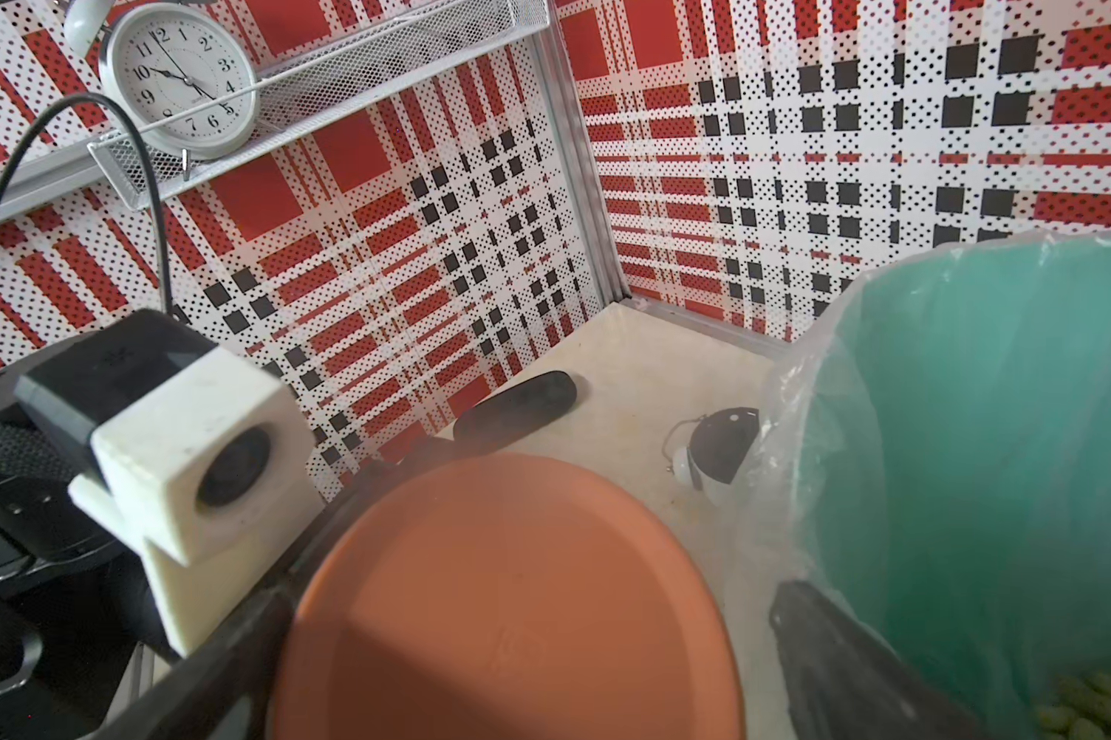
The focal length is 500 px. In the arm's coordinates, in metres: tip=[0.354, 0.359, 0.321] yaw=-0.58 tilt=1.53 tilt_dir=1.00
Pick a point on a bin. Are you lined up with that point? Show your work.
Bin: pixel (1041, 447)
Spot straight below the gripper: (531, 630)
Offset right in the image ≈ 0.206 m
Offset up in the image ≈ 0.121 m
Image right, in the arm's axes = (cos(yaw), sin(yaw)) = (cos(-0.58), sin(-0.58)) = (0.836, -0.548)
Image up, in the arm's axes = (-sin(yaw), cos(yaw)) = (0.548, 0.836)
Move = offset right · image right + offset up · image up = 0.206 · (0.836, -0.548) + 0.121 · (0.548, 0.836) = (0.239, -0.012) m
New position = tip + move = (0.354, 0.359) + (0.239, -0.012) = (0.593, 0.347) m
Length of the move = √(0.239² + (-0.012)²) = 0.239 m
Lined up (within 0.02 m)? 0.239 ≥ 0.02, so no
